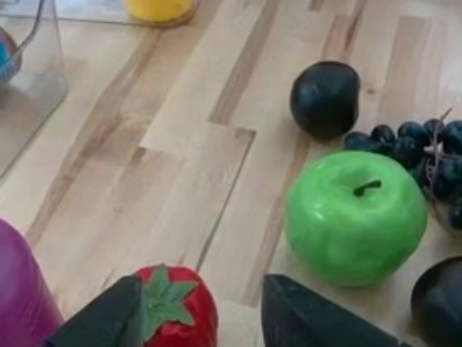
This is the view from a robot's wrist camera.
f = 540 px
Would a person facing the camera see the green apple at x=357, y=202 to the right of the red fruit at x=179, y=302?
no
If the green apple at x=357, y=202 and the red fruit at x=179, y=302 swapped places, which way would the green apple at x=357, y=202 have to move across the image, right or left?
left
